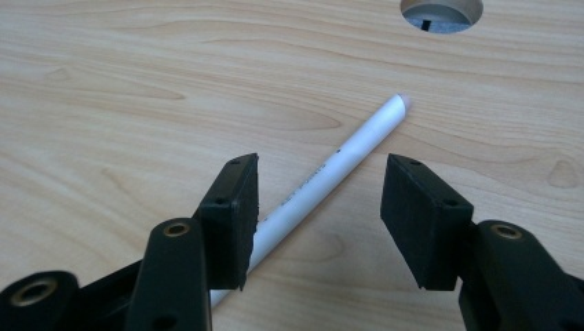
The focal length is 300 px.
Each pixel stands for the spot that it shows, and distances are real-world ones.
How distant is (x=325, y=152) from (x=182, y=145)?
81mm

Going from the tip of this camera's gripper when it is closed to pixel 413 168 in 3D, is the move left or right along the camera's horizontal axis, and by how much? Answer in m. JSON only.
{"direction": "right", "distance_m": 0.027}

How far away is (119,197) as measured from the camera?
161mm

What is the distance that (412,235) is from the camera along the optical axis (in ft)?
0.267

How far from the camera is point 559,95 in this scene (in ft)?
0.507

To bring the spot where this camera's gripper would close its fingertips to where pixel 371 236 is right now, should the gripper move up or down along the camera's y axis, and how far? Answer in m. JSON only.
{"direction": "down", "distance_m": 0.026}

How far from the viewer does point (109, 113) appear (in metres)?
0.188

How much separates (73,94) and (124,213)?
0.103 m

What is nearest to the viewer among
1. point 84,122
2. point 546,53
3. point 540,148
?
point 540,148

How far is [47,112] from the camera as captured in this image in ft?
0.641

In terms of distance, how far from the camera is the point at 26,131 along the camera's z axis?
0.190 m

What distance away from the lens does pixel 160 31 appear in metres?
0.217

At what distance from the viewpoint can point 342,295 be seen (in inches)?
4.99

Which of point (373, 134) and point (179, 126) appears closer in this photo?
point (373, 134)

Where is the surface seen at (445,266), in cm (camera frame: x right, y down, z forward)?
(3.8, 2.5, 7.4)

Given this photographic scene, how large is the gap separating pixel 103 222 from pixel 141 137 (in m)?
0.052

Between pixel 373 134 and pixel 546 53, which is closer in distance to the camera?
pixel 373 134

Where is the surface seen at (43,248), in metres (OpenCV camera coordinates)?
(-0.128, 0.043, 0.154)

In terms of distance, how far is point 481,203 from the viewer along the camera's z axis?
13.6cm

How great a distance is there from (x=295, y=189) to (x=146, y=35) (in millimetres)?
166

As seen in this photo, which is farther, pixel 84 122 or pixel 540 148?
pixel 84 122

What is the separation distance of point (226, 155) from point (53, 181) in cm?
10.3

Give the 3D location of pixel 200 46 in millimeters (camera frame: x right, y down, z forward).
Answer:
(-62, -81, 204)

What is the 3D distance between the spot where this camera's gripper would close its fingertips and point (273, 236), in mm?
36

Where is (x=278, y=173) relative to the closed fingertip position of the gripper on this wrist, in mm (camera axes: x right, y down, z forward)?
(-15, -2, 43)

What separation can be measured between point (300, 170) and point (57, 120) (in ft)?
0.535

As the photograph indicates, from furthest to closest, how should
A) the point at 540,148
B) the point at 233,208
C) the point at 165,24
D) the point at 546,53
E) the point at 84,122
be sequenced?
1. the point at 165,24
2. the point at 84,122
3. the point at 546,53
4. the point at 540,148
5. the point at 233,208
